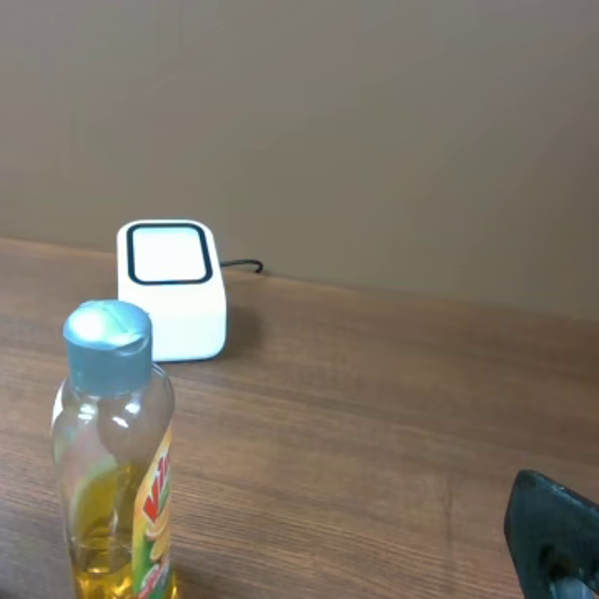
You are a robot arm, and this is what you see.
the bottle seen at (117,398) left/right of gripper:
Left
the bottle seen at (117,398) depth along approach from the gripper tips:
0.090 m
